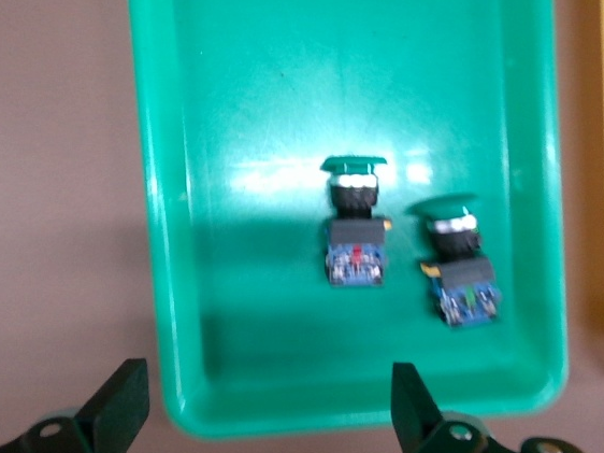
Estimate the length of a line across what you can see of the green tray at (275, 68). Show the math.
Physical size ≈ 25.1 cm
Edges: (148, 200), (559, 182)
Apparent size = √((559 - 148)² + (200 - 182)²) = 411 px
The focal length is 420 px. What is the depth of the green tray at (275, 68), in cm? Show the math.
Depth = focal length · physical size / apparent size = 420 · 25.1 / 411 = 25.6 cm
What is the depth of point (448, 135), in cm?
27.4
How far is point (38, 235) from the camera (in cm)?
27.2
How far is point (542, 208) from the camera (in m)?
0.259
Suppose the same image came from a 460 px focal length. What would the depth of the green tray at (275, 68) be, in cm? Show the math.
Depth = focal length · physical size / apparent size = 460 · 25.1 / 411 = 28.1 cm
